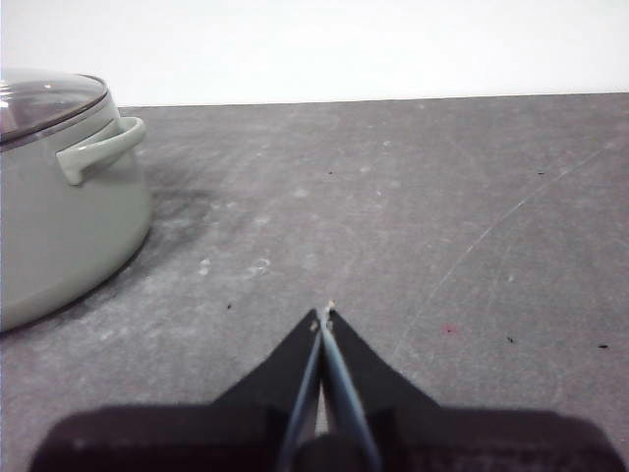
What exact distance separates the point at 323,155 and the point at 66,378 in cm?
37.2

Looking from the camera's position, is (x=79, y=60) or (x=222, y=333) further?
(x=79, y=60)

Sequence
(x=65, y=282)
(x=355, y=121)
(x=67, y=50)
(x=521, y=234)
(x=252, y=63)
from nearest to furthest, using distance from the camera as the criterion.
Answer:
(x=65, y=282), (x=521, y=234), (x=355, y=121), (x=252, y=63), (x=67, y=50)

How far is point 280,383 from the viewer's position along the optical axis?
86 mm

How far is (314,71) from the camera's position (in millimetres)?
747

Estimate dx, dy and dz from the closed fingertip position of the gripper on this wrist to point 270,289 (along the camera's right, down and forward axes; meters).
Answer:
(-0.040, 0.017, 0.208)

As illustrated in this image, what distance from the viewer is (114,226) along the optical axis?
13.39 inches

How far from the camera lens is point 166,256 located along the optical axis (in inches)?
15.60

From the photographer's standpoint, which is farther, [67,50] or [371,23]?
[67,50]

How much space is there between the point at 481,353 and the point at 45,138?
307 millimetres

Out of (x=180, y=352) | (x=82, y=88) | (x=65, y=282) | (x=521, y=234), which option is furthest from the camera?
(x=82, y=88)

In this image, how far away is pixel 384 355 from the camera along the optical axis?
27.6 centimetres

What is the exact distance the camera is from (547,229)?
1.227 ft

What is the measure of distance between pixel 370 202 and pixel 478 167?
0.14 metres

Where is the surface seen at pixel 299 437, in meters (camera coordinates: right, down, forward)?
(-0.005, 0.040, 0.089)

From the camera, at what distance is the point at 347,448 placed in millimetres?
84

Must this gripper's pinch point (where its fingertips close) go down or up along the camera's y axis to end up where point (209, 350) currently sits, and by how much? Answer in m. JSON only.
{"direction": "down", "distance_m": 0.051}

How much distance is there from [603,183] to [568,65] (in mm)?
321

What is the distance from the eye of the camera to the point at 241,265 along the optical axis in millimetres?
374

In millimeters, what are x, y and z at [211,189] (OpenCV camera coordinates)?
(-126, -52, 506)

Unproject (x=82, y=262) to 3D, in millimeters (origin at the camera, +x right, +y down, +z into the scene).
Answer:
(-173, 20, 321)

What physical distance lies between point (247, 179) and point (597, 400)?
39.9 cm

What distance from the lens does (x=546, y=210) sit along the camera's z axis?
39.9 cm

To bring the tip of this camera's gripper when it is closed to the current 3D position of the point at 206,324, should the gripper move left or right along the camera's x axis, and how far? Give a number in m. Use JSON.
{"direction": "left", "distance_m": 0.082}

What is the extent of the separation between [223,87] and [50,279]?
1.873 feet

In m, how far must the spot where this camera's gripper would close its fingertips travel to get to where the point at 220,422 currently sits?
0.08

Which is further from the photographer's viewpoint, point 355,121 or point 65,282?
point 355,121
